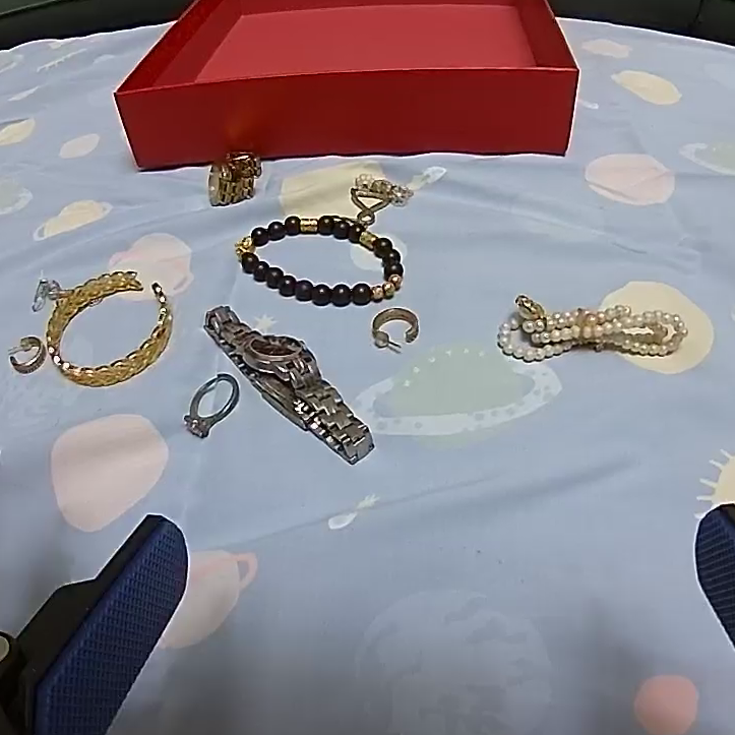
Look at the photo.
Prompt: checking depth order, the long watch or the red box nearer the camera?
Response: the long watch

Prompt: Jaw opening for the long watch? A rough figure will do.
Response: 1 inch

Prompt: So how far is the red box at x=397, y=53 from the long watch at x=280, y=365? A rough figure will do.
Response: 11 inches

